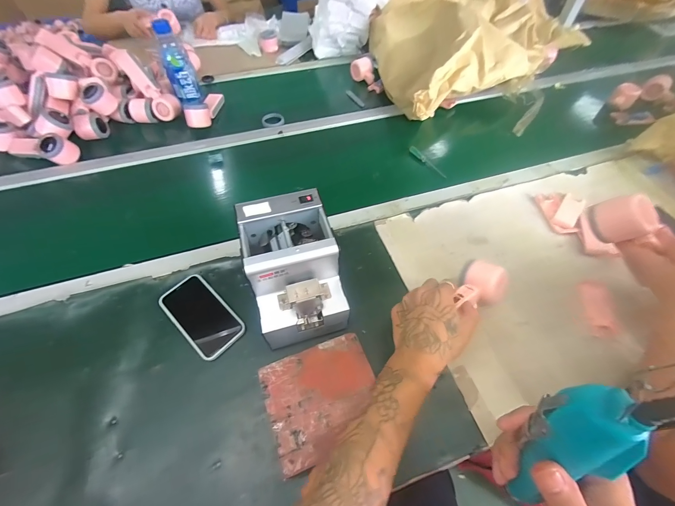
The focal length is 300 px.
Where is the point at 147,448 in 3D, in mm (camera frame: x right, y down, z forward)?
(-250, 257, 391)

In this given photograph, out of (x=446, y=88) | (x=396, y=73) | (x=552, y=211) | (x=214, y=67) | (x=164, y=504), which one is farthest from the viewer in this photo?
(x=214, y=67)

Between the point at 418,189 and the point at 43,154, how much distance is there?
950 millimetres

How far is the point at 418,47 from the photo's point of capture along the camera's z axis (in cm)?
82.8

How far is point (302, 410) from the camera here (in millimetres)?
379

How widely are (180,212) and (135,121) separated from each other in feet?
1.732

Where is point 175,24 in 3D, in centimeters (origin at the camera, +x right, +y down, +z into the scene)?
(-53.3, -75.3, 97.9)

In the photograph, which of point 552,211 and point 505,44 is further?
point 505,44

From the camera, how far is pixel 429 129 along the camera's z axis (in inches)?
33.63

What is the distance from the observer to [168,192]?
1.216 m

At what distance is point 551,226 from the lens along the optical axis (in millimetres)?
605

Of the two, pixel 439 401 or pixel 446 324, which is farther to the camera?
pixel 439 401

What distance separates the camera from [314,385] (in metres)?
0.394

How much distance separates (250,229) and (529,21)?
101.9cm

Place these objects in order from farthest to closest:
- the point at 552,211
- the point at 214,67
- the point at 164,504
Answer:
the point at 214,67 → the point at 552,211 → the point at 164,504

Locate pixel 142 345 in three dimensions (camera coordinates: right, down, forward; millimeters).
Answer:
(-300, 141, 456)

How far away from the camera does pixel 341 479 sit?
27.5cm

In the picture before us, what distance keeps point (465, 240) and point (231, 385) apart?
472 mm

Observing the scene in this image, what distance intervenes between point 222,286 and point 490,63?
34.00 inches

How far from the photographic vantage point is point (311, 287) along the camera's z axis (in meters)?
0.410

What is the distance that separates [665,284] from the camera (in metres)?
0.408

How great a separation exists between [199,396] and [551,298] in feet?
1.900

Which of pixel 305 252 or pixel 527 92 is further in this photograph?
pixel 527 92
